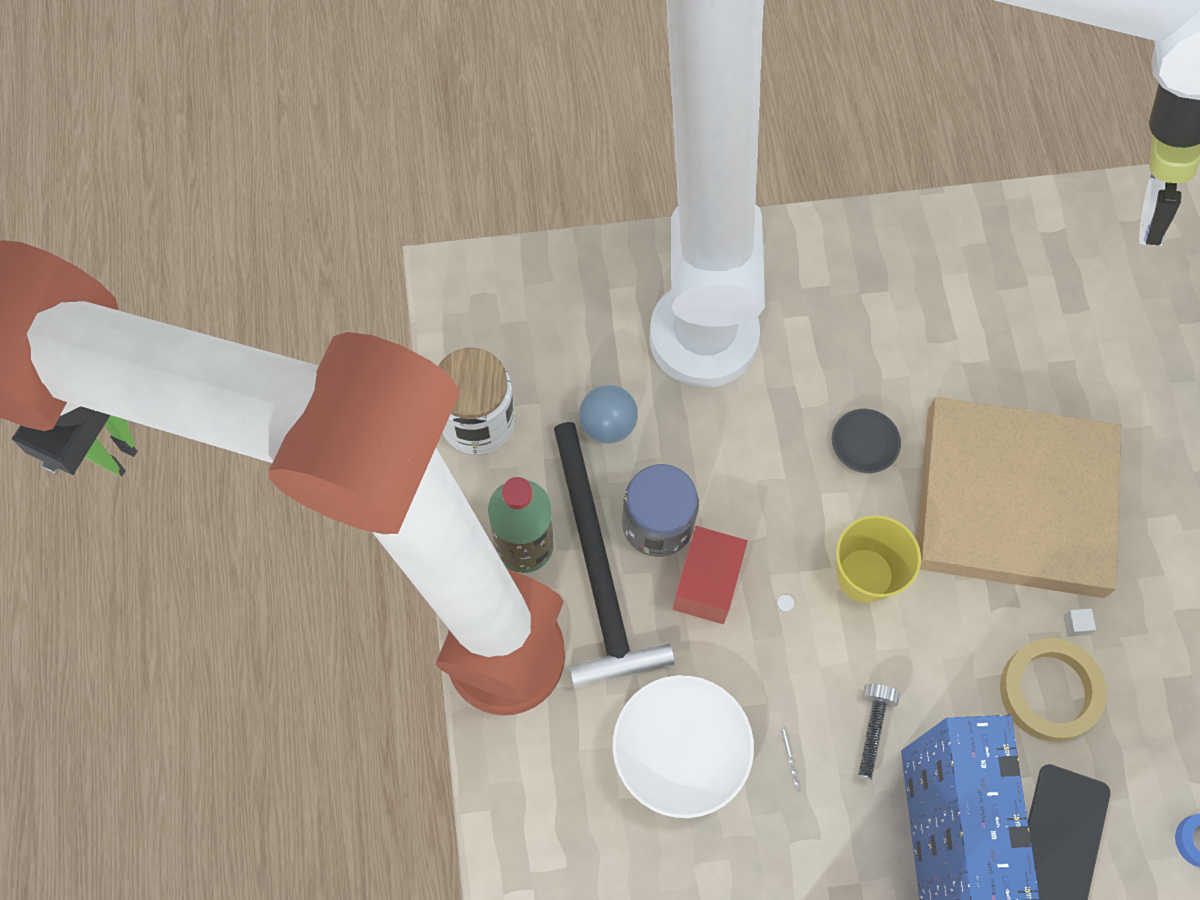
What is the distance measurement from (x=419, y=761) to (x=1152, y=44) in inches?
78.73

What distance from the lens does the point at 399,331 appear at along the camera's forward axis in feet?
8.469

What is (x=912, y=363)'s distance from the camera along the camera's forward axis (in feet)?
5.404

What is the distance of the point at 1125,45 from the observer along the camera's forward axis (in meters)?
2.820

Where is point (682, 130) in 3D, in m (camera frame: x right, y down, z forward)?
(0.071, -0.275, 1.210)

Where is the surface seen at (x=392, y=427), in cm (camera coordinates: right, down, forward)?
(-13.7, -1.5, 92.6)

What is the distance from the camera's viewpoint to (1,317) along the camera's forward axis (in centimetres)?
99.4

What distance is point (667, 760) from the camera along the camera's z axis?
1478 millimetres

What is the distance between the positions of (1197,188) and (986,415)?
17.39 inches

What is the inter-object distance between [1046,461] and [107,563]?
1.605 m

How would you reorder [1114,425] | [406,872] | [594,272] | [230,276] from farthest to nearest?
[230,276] > [406,872] > [594,272] > [1114,425]

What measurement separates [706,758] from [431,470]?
61.6cm

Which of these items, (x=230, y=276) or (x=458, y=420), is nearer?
(x=458, y=420)

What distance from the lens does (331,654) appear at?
93.23 inches

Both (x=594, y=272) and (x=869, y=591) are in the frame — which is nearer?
(x=869, y=591)

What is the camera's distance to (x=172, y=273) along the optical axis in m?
2.619

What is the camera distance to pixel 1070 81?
278.9 centimetres

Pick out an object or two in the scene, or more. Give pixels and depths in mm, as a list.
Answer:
- cup (876, 559): 1558 mm
- bowl (683, 746): 1483 mm
